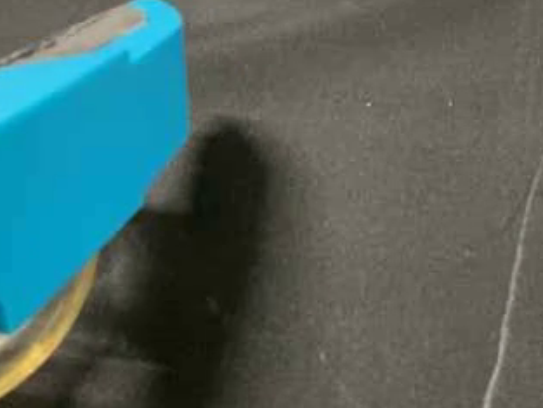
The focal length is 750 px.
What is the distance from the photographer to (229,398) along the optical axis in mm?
159

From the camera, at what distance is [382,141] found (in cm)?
20.4

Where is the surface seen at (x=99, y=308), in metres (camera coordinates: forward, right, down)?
(0.176, -0.040, 0.024)

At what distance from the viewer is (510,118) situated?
205 mm

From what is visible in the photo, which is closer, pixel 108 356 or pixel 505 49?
pixel 108 356

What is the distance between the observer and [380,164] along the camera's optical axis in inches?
7.83

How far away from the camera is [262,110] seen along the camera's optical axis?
0.22 metres

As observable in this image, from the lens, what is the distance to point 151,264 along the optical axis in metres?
0.18

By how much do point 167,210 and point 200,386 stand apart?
2.01 inches

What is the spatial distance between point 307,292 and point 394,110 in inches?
2.58

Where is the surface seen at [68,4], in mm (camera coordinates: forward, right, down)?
(260, -70, -69)

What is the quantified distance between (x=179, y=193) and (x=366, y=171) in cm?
5.0

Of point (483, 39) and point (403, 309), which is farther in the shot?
point (483, 39)

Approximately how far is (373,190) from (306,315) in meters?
0.04

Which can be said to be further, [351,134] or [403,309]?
[351,134]

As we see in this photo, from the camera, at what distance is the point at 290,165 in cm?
20.1

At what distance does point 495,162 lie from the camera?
19.6cm

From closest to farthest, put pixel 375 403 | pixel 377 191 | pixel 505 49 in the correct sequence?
pixel 375 403 < pixel 377 191 < pixel 505 49

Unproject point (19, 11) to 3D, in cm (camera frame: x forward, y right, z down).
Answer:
(26.0, -8.7, -6.7)

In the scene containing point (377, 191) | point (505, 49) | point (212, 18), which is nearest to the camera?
point (377, 191)

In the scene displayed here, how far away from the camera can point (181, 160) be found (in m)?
0.21

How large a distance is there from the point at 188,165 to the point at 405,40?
8.0 centimetres

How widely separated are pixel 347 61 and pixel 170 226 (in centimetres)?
7.8
